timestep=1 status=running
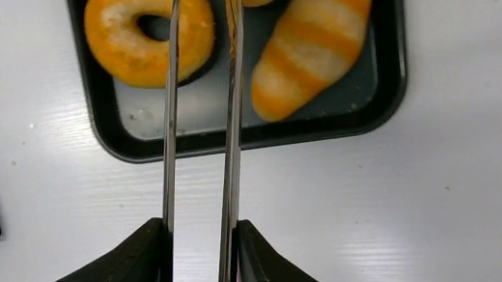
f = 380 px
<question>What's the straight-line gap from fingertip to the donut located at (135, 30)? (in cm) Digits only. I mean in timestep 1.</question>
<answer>19.2</answer>
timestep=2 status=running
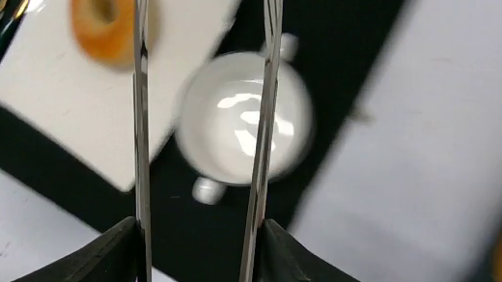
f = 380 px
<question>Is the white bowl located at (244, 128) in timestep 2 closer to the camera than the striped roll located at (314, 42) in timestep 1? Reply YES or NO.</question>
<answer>NO</answer>
